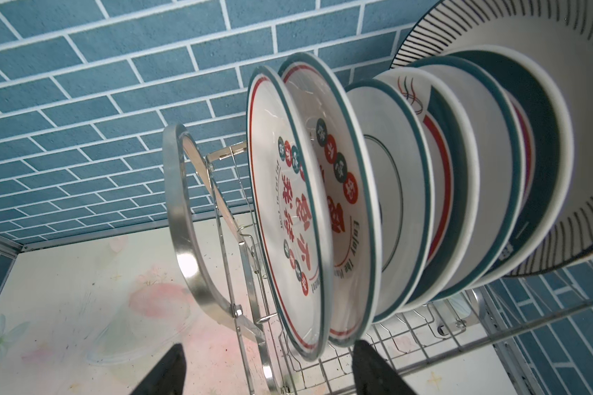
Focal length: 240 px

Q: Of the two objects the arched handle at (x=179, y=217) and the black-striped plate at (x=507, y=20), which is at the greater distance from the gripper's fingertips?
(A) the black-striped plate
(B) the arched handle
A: A
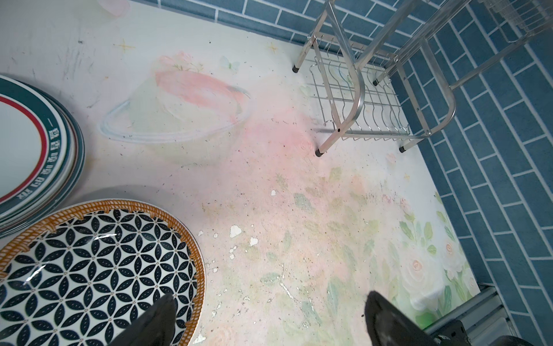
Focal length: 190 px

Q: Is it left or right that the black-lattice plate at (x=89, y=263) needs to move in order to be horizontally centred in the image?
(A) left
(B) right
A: B
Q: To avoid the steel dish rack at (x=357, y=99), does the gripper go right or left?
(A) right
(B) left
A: B
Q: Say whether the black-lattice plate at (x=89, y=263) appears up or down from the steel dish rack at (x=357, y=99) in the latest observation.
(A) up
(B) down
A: B
